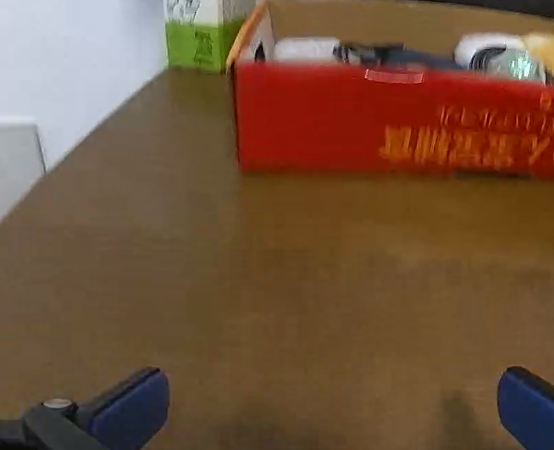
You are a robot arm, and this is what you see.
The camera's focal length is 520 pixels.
how far away is the spot at pixel (x=5, y=149) from the camera in this shot
A rough figure will do.

864 millimeters

distance the spot at pixel (x=348, y=108) and the spot at pixel (x=90, y=183)
A rough figure will do.

170 millimeters

Range to the spot at pixel (x=338, y=116)? A rough figure will do.

293 millimeters

